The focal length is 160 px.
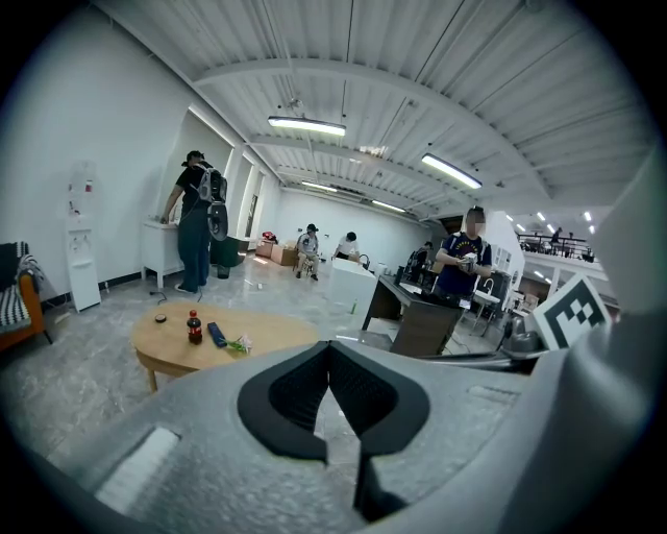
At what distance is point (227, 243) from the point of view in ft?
8.573

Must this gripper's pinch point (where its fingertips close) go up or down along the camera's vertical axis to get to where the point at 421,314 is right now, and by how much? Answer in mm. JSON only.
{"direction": "down", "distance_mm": 331}

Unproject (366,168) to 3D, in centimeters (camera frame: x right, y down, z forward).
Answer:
(90.3, -237.0, 349.5)

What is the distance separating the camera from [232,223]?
3.654m

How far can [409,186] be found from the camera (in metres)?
3.729

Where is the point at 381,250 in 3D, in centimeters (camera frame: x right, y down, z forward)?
(173.0, -44.4, 506.6)

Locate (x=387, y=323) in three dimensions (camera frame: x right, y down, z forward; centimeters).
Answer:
(69.4, 72.3, 177.6)

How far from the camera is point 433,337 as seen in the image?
1119mm

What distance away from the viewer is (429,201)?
420.6 cm

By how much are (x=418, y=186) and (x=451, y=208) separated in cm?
131.8

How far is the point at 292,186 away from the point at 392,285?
15.951 ft

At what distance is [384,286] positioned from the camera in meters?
1.808

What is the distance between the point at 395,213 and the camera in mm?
4848

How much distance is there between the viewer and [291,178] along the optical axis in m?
4.784

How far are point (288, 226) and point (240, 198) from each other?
180.7 cm

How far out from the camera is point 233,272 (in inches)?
105.62

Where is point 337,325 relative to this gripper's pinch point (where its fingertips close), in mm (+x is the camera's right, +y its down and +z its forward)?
(84, 722, 1785)

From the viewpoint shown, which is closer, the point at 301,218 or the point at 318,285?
the point at 318,285

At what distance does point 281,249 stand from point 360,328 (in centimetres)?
295.0

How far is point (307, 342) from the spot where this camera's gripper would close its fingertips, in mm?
818

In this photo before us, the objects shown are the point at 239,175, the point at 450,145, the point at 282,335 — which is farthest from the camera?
the point at 239,175

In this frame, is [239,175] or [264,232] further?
[264,232]

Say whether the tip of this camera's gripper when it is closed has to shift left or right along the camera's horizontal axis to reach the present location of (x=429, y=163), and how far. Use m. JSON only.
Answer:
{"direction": "right", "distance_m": 1.535}

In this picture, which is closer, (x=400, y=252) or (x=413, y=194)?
(x=413, y=194)

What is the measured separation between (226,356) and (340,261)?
2.919 m

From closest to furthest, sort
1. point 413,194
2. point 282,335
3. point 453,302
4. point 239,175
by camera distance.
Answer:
point 282,335, point 453,302, point 239,175, point 413,194

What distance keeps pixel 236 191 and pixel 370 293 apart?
3906 mm
